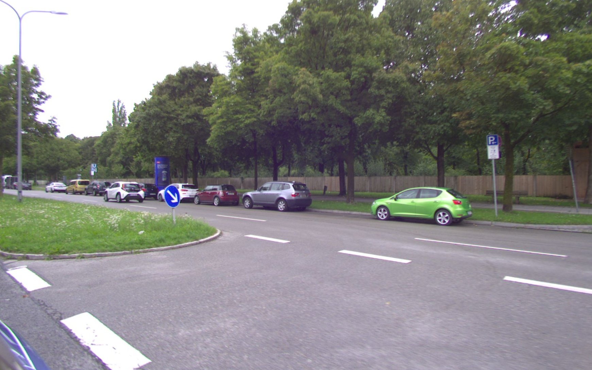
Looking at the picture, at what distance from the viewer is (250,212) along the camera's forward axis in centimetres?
1776

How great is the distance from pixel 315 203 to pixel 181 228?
13845 mm

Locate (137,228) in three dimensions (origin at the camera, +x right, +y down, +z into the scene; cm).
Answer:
(-388, 105, 825)

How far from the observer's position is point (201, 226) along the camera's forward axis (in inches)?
346

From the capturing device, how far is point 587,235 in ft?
34.8

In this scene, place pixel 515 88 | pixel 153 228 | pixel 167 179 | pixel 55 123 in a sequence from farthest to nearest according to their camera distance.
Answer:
pixel 167 179 → pixel 55 123 → pixel 515 88 → pixel 153 228

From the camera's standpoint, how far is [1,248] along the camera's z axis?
21.8 ft

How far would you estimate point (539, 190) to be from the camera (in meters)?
28.7

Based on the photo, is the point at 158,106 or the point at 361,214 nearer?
the point at 361,214

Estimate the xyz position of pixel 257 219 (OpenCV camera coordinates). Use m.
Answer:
(-1.58, 1.37, 13.89)

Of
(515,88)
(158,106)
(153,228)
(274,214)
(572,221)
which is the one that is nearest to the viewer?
(153,228)

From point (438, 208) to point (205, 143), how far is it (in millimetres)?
21083

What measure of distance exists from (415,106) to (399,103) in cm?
171

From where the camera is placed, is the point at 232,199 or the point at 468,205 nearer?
the point at 468,205

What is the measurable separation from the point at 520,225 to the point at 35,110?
27.1m

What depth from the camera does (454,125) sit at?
18197 mm

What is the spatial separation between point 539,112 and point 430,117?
6937 millimetres

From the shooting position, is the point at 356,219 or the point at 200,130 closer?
the point at 356,219

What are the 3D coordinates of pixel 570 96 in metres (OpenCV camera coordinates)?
(10.20, -3.19, 12.75)

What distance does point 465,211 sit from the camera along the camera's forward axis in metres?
12.6

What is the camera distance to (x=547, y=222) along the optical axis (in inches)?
500

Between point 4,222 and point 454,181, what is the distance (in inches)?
1313

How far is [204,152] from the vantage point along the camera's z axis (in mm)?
40333
